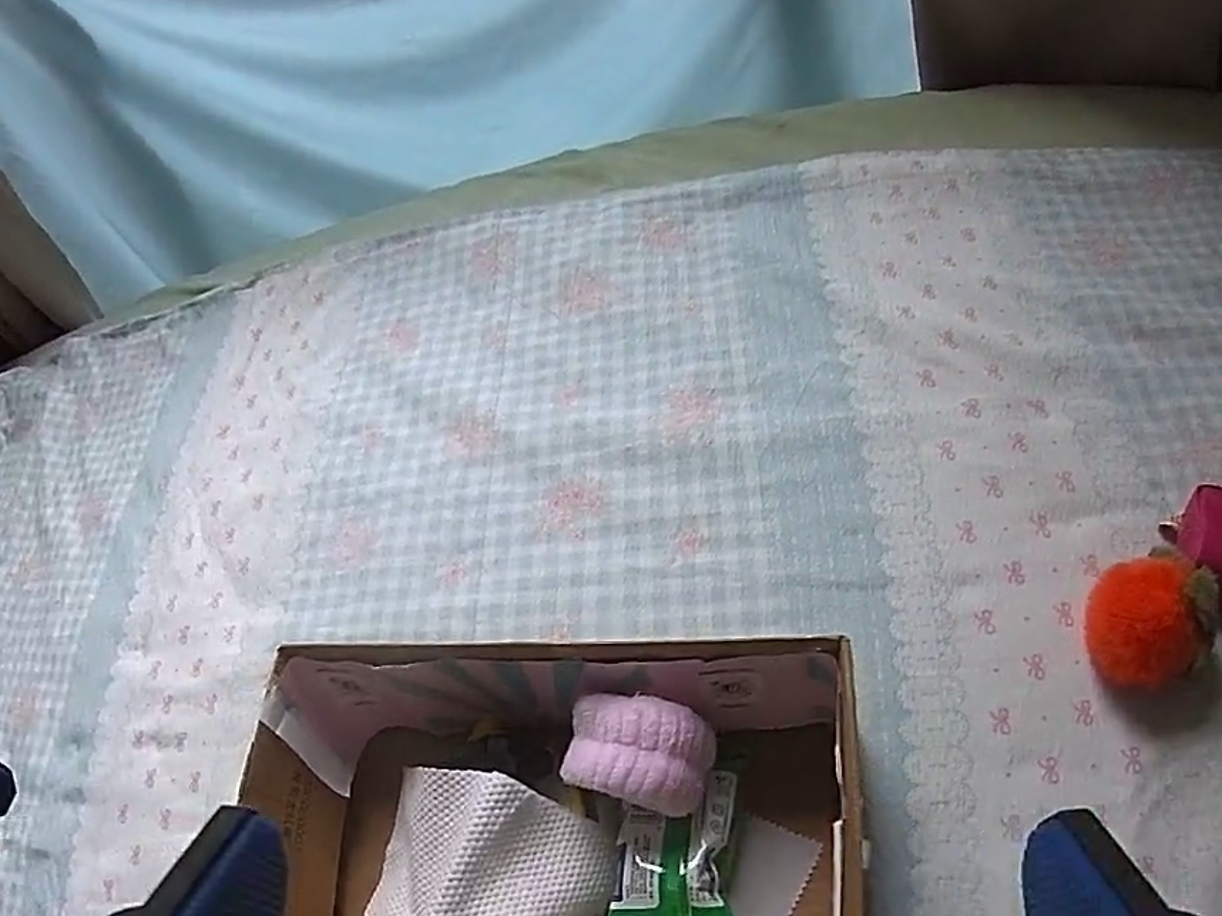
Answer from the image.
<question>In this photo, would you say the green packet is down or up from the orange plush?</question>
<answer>down</answer>
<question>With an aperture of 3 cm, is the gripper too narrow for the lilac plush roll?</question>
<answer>Yes.</answer>
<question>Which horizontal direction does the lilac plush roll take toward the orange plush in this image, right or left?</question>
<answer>right</answer>
